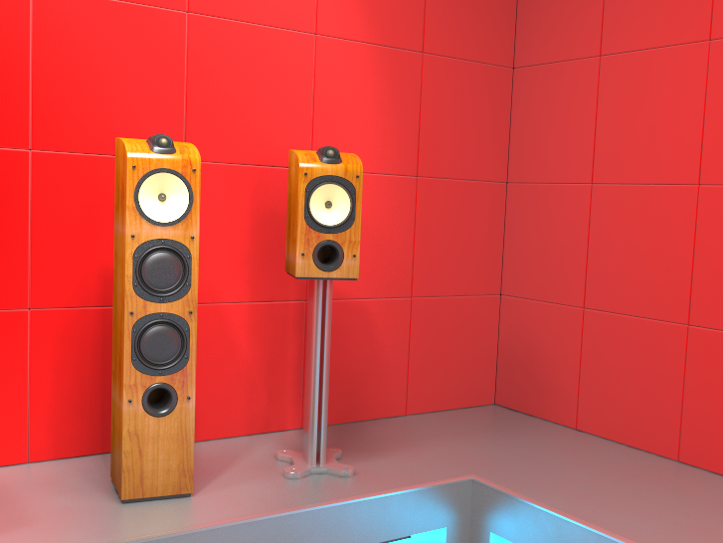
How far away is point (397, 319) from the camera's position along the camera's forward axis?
3.63 metres

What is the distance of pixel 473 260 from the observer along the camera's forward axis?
12.6ft

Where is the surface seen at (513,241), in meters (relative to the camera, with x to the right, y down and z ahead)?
(0.67, -0.13, 3.86)

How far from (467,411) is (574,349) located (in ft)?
1.84

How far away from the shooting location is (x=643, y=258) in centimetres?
327

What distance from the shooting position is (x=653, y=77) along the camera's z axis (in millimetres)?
3226

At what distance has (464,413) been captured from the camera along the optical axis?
3.78 m

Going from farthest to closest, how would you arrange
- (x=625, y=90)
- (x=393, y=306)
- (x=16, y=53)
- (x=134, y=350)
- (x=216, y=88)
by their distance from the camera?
(x=393, y=306) > (x=625, y=90) > (x=216, y=88) > (x=16, y=53) > (x=134, y=350)

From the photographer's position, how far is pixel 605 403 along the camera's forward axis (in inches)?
135

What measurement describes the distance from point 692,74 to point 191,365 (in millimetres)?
1993

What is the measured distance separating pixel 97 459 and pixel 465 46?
2177 mm

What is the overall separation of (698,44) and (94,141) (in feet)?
6.85

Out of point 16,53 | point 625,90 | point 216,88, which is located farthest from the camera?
point 625,90

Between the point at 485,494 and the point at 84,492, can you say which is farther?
the point at 485,494

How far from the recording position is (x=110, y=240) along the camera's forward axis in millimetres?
2963

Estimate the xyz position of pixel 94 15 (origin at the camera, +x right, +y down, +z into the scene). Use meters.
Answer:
(-0.85, -0.82, 2.87)

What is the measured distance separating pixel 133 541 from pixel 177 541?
0.12 meters

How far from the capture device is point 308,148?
3.34 meters

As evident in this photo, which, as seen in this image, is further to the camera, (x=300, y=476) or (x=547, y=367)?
(x=547, y=367)

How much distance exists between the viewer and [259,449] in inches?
123

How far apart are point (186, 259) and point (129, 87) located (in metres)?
0.75

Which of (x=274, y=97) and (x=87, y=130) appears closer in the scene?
(x=87, y=130)

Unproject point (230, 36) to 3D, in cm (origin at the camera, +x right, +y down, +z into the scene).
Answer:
(-46, -82, 313)
